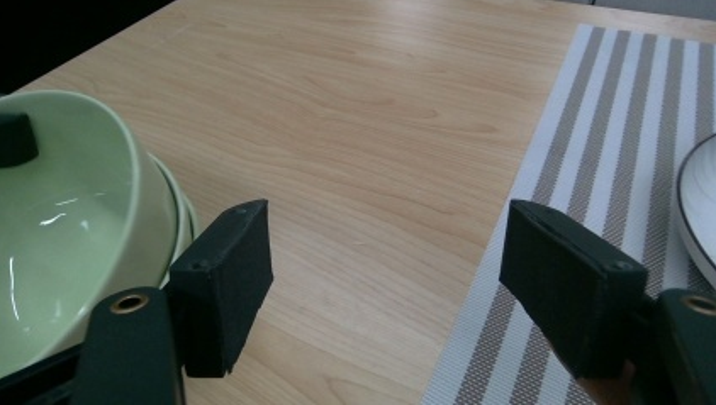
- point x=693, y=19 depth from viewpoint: 0.37 meters
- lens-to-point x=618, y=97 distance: 0.31 meters
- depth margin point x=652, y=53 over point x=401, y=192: 0.08 meters
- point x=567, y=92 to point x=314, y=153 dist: 0.22 meters
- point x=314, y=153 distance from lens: 0.30 meters
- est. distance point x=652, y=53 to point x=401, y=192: 0.29 meters
